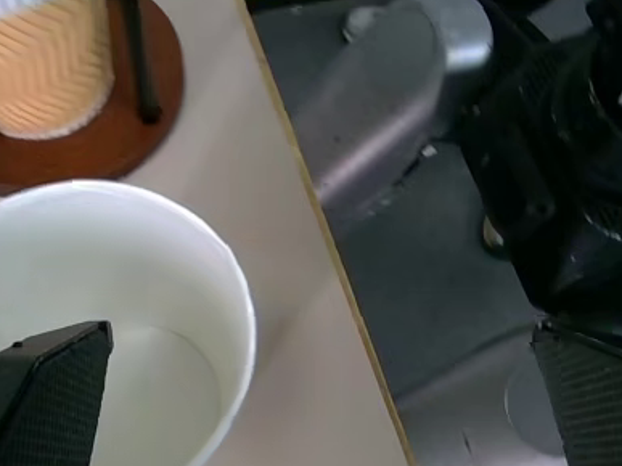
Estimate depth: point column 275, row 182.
That's 251 mm.
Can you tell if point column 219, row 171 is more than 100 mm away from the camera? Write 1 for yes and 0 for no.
1
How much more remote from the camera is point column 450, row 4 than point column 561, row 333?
It's 281 mm farther away.
